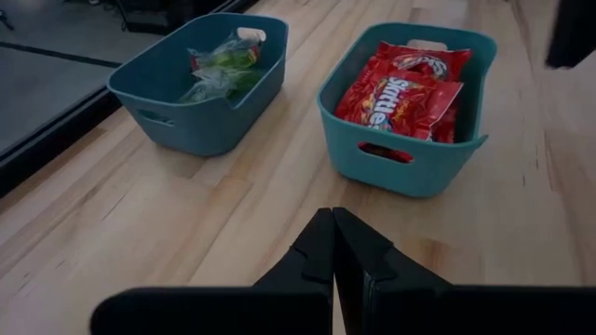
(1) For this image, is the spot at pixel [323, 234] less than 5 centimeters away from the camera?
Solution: No
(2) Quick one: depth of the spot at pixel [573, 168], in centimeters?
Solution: ~22 centimeters
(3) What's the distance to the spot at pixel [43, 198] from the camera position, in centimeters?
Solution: ~23 centimeters
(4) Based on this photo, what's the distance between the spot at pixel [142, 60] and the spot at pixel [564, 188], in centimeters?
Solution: ~34 centimeters
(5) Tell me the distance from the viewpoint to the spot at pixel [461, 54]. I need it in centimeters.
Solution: ~23 centimeters
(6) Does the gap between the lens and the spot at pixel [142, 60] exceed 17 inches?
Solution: No
